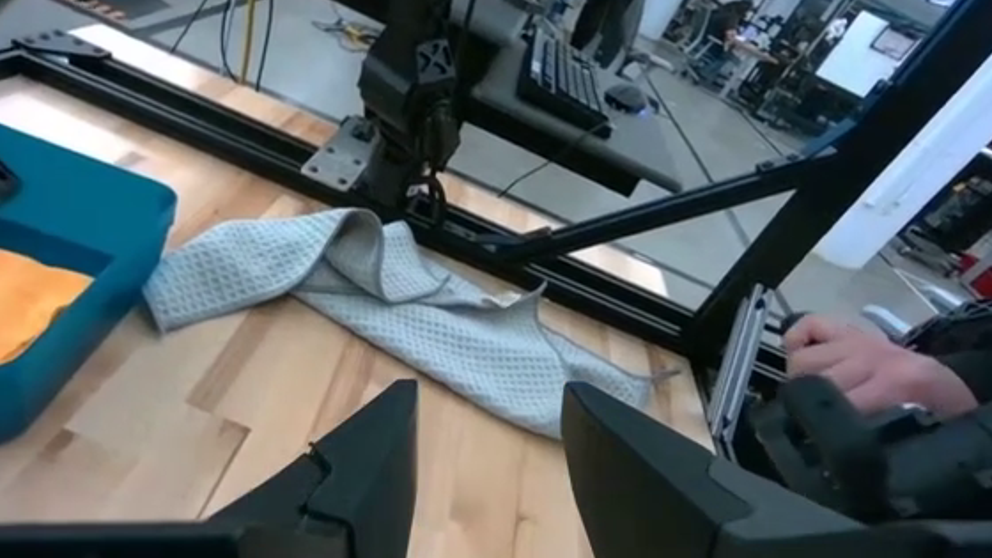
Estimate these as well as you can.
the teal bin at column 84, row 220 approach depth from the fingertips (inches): 11.1
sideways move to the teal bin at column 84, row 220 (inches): left by 9.9
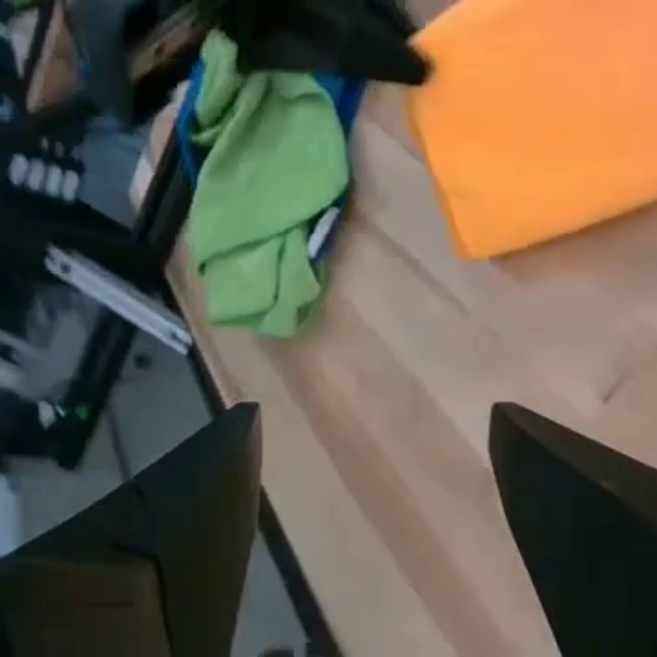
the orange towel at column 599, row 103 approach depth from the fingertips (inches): 5.4
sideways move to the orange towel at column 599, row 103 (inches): right by 3.3
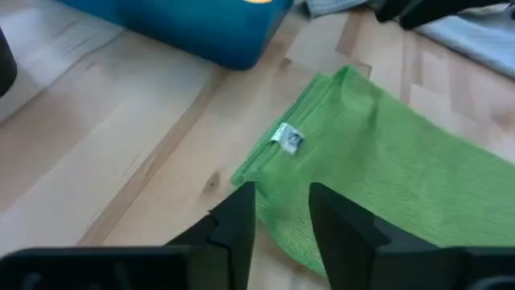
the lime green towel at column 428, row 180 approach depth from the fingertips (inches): 3.4
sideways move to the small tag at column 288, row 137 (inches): right by 0.4
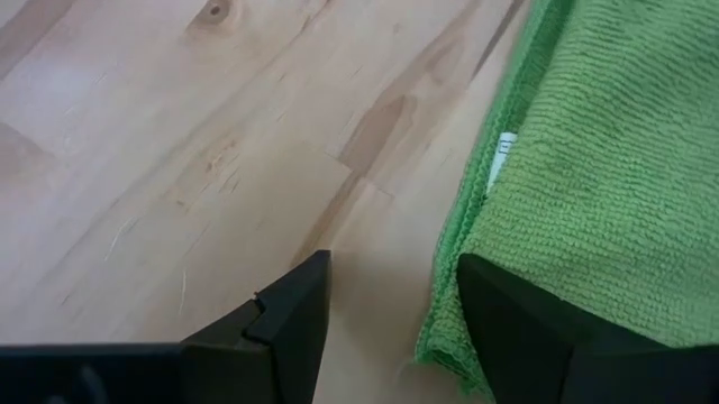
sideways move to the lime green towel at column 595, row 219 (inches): right by 2.0
